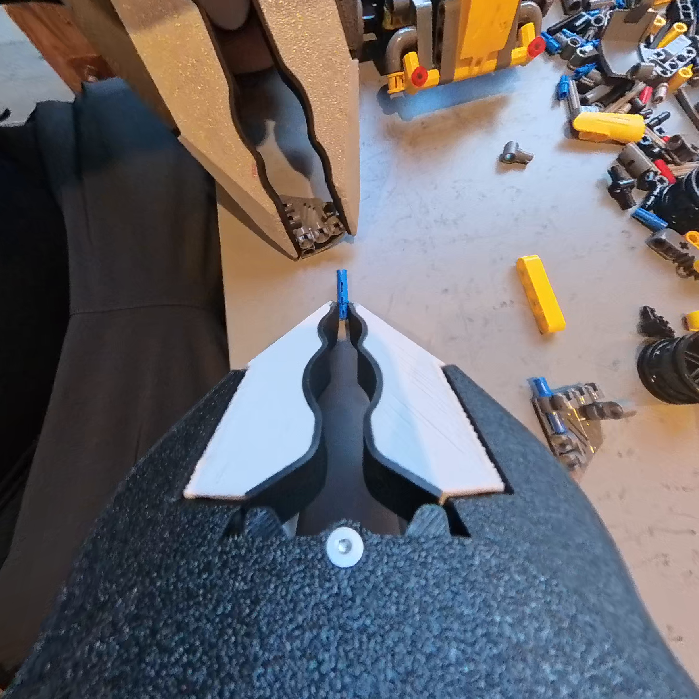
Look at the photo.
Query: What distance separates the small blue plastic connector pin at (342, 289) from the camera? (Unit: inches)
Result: 6.0 inches
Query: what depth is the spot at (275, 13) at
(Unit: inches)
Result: 4.2 inches
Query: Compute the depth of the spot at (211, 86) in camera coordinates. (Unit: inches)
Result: 4.5 inches
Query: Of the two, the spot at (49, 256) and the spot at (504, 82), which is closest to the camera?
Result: the spot at (504, 82)
